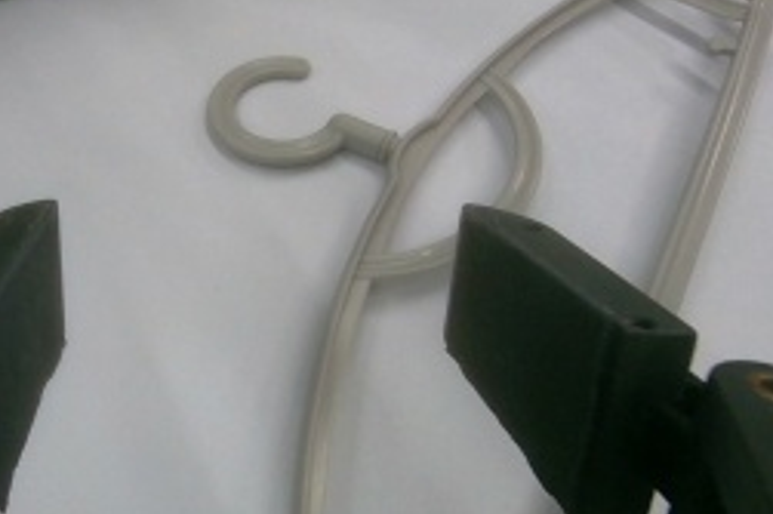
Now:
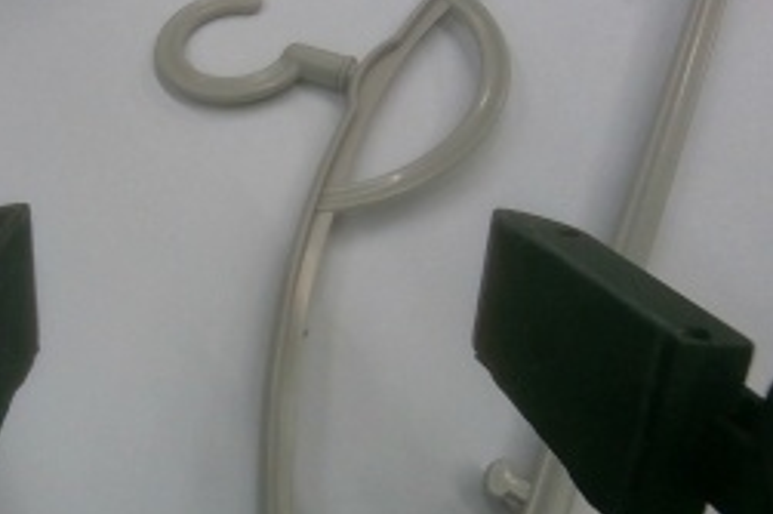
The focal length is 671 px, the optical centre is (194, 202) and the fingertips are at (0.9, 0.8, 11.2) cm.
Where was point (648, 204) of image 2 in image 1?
[666, 298]
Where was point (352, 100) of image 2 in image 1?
[393, 172]
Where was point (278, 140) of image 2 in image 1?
[320, 204]
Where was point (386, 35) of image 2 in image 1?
[427, 113]
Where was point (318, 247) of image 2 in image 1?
[355, 312]
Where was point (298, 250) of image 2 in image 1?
[337, 311]
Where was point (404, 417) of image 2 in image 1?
[428, 480]
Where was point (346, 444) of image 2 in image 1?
[372, 502]
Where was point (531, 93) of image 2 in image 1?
[560, 181]
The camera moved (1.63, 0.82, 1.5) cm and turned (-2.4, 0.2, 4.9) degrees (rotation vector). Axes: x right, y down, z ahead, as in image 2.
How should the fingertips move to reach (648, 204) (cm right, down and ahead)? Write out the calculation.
In image 1: (666, 298)
Lens distortion: small
Without the rotation = (666, 298) rotated by (2.4, -0.2, -4.9) degrees = (666, 229)
Parallax in y = 229 - 204 = 25 px
Pixels from centre = 229 - 202 = 27 px
Depth = (focal length * move down - pixels from centre * move ahead) / parallax = (671 * 0.82 - 27 * 1.5) / 25 = (550.22 - 40.5) / 25 = 509.72 / 25 = 20.4 cm
Right of the camera = (x - centre x) * depth / focal length = (648 - 194) * 20.4 / 671 = 13.8 cm
Down from the camera = (y - centre y) * depth / focal length = (204 - 202) * 20.4 / 671 = 0.1 cm
Offset = (right, down, depth) - fingertips = (13.8, 0.1, 20.4) - (0.9, 0.8, 11.2) = (12.9, -0.7, 9.2) cm
Between the fingers? no
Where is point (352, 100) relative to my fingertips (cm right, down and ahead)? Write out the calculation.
In image 1: (393, 172)
Lens distortion: small
Without the rotation = (393, 172) rotated by (2.4, -0.2, -4.9) degrees = (387, 127)
Parallax in x = 387 - 352 = 35 px
Pixels from centre = 387 - 194 = 193 px
Depth = (focal length * move right - pixels from centre * move ahead) / parallax = (671 * 1.63 - 193 * 1.5) / 35 = (1093.73 - 289.5) / 35 = 804.23 / 35 = 23.0 cm
Right of the camera = (x - centre x) * depth / focal length = (352 - 194) * 23.0 / 671 = 5.4 cm
Down from the camera = (y - centre y) * depth / focal length = (100 - 202) * 23.0 / 671 = -3.5 cm
Offset = (right, down, depth) - fingertips = (5.4, -3.5, 23.0) - (0.9, 0.8, 11.2) = (4.5, -4.3, 11.8) cm
Between the fingers? no
